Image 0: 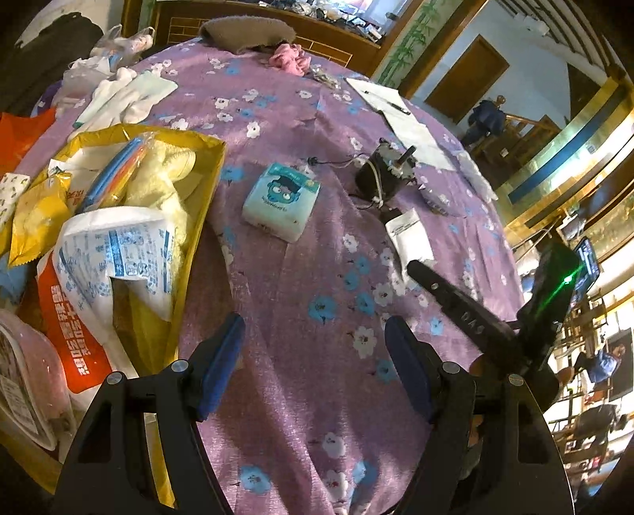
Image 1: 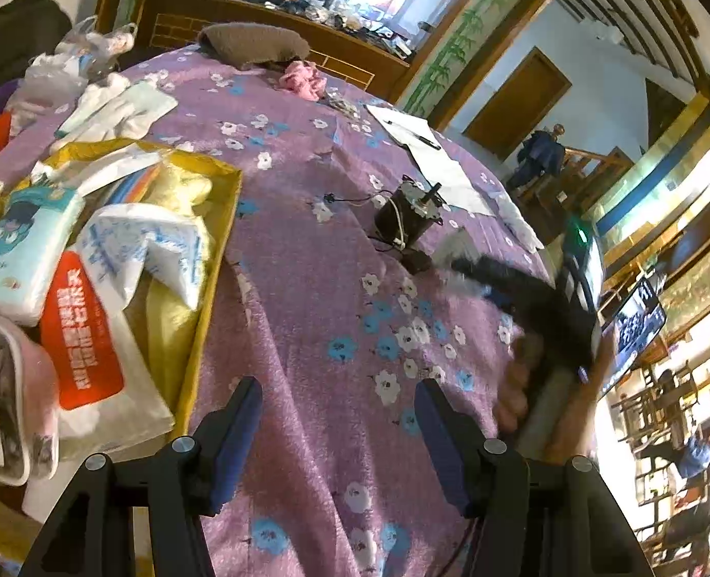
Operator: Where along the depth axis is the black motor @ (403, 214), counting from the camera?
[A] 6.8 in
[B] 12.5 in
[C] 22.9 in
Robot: B
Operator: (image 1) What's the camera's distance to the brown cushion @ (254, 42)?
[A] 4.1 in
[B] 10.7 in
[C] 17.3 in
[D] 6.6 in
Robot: C
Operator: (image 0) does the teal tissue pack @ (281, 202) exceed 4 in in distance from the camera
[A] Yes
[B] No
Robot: A
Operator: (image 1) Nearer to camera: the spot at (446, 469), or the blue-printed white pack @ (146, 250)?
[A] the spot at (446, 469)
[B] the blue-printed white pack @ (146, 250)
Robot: A
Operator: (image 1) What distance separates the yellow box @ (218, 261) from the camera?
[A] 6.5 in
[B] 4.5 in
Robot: A
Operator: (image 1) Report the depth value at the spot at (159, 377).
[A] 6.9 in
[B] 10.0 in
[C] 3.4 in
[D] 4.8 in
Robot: D
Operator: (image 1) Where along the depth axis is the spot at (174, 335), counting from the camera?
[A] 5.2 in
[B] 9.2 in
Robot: A
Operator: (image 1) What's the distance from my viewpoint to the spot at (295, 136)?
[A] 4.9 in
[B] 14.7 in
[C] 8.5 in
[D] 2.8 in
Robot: B
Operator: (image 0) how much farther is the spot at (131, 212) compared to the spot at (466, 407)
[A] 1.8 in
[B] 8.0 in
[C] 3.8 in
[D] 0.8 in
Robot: A
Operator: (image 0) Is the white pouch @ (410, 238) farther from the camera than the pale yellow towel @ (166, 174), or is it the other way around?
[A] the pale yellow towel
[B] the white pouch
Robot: B
